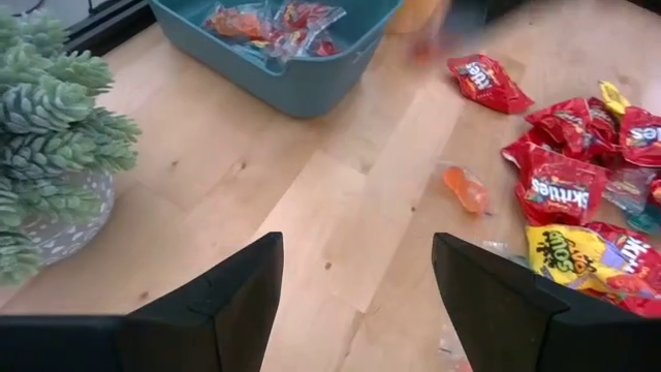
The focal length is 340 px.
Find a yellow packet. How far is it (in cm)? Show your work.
Pixel: (616, 101)
Edges: (599, 84), (624, 110)
Span in the image = sqrt((624 - 599)^2 + (110 - 84)^2) = 36 px
True span ≈ 3.5 cm
Depth = focal length * true span / span in the image = 340 * 3.5 / 36 = 33.1 cm
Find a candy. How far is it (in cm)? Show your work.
Pixel: (488, 86)
Edges: (462, 58), (512, 113)
Span in the image = sqrt((512 - 462)^2 + (113 - 58)^2) = 74 px
True span ≈ 7.8 cm
Depth = focal length * true span / span in the image = 340 * 7.8 / 74 = 35.8 cm
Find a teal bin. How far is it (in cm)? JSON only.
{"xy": [302, 87], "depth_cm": 24.7}
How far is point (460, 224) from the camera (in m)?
0.27
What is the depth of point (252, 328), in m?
0.08
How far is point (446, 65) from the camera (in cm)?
36.5
